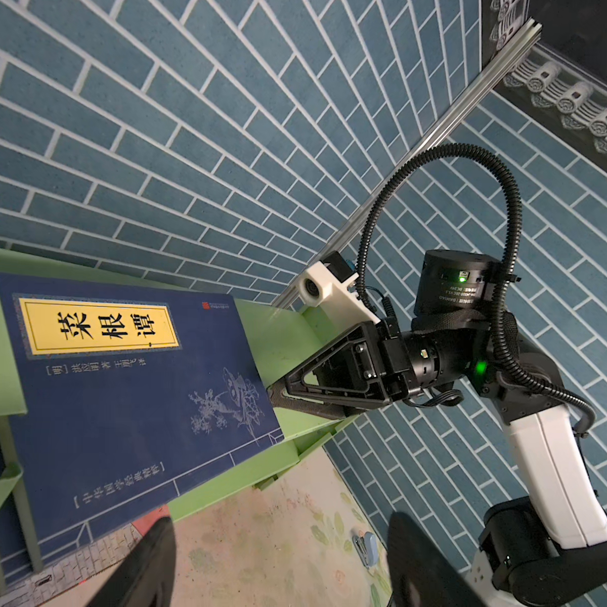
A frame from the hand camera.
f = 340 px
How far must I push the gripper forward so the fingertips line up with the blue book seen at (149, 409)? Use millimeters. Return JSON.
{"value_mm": 110}

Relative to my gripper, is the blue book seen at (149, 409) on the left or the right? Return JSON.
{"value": "left"}

